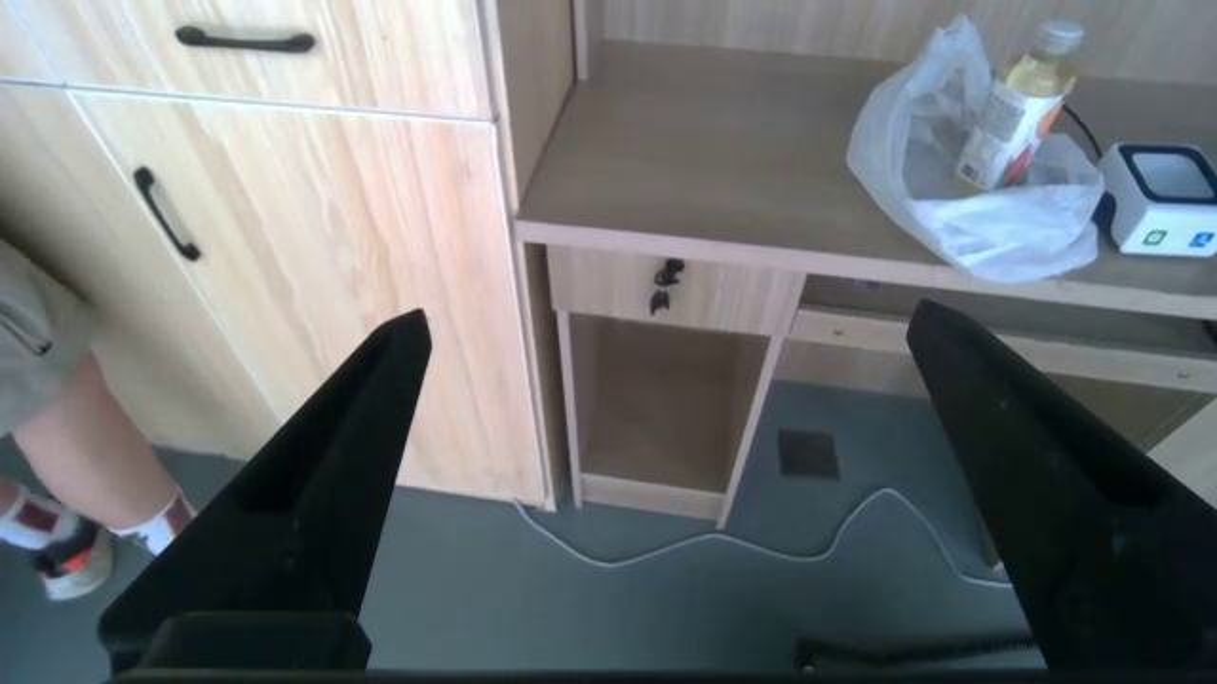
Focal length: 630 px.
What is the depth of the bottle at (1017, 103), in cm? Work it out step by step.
Real size ≈ 7.1 cm
Opposite edges: (992, 90), (1052, 122)
Size in pixels = √((1052 - 992)² + (122 - 90)²) = 68 px
Depth = focal length · real size / size in pixels = 630 · 7.1 / 68 = 65.8 cm
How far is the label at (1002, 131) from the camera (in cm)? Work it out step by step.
Real size ≈ 6.7 cm
Opposite edges: (977, 119), (1035, 148)
Size in pixels = √((1035 - 977)² + (148 - 119)²) = 65 px
Depth = focal length · real size / size in pixels = 630 · 6.7 / 65 = 64.9 cm
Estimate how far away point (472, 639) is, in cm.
101.9
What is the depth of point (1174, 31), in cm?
83.2
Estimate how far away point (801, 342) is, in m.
1.259
